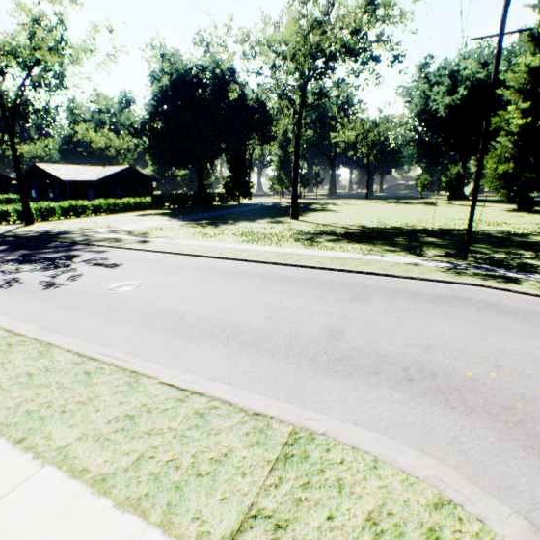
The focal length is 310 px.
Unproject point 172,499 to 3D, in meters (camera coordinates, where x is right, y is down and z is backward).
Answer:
(-1.10, 2.59, -3.45)

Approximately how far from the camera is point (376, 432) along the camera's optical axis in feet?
14.5

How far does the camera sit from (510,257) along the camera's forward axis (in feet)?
48.2

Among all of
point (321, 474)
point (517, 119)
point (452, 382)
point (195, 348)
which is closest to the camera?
point (321, 474)

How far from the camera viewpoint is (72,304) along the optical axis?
968 cm

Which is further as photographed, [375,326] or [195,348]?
[375,326]

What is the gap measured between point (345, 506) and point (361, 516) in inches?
6.9

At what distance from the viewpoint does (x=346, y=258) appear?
14549 mm

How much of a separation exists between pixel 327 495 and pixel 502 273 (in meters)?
12.1

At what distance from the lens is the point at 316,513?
3.26 metres

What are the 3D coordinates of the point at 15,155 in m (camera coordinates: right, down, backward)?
(-24.38, -10.95, -29.97)

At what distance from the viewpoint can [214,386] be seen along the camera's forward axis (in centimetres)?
560

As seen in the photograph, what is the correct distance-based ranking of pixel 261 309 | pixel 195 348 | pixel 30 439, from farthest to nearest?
pixel 261 309 > pixel 195 348 > pixel 30 439

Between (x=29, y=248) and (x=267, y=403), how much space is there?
66.9 feet

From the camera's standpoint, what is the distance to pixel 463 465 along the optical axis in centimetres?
388

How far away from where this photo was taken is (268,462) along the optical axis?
3.89 m

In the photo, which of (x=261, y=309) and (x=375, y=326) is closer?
(x=375, y=326)

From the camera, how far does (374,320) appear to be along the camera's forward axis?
8.13 m

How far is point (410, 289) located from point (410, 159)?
72.0 meters

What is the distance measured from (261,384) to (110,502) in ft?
9.15

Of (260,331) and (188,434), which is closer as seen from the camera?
(188,434)

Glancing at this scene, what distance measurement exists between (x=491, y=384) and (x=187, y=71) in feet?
167

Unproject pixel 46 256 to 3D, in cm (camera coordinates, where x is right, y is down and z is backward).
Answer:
(-1197, -74, -1664)
